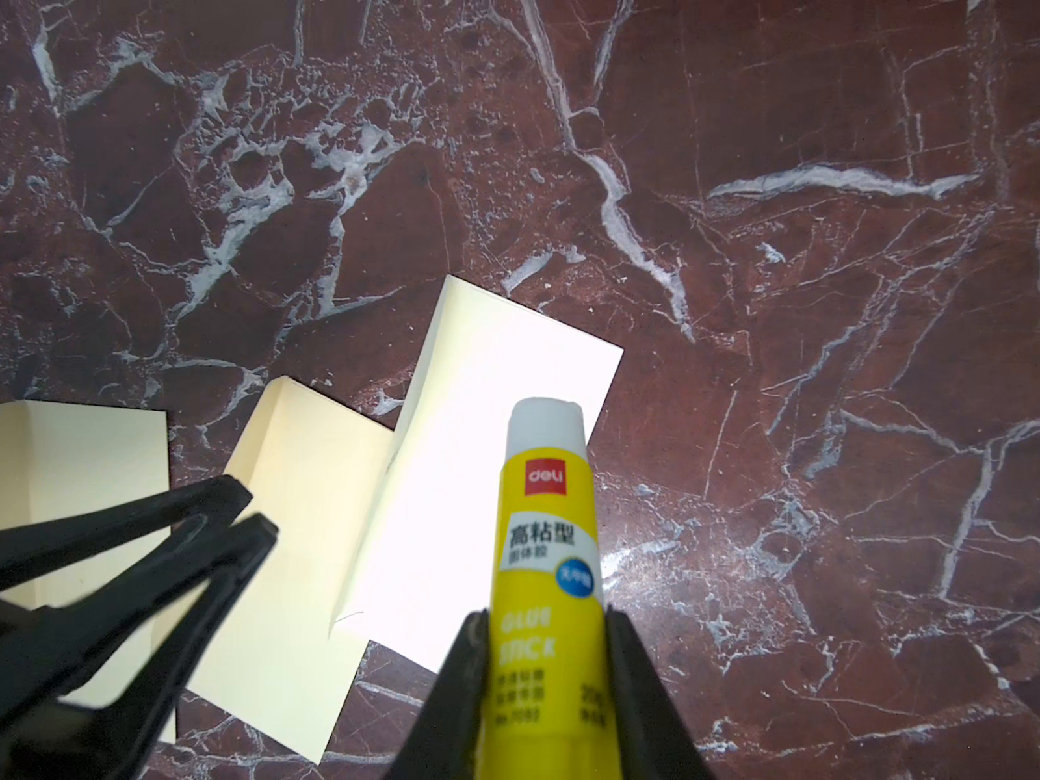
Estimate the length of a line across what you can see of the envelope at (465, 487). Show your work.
Physical size ≈ 22.0 cm
Endpoints: (399, 653), (536, 312)
Apparent size = √((536 − 399)² + (653 − 312)²) = 367 px
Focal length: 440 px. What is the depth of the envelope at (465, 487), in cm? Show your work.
Distance from the camera = focal length × physical size / apparent size = 440 × 22.0 / 367 = 26.4 cm
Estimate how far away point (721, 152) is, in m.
0.24
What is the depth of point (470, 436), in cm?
26.5
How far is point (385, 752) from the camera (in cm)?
29.0
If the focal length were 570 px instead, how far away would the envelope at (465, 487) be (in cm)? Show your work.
Distance from the camera = focal length × physical size / apparent size = 570 × 22.0 / 367 = 34.2 cm
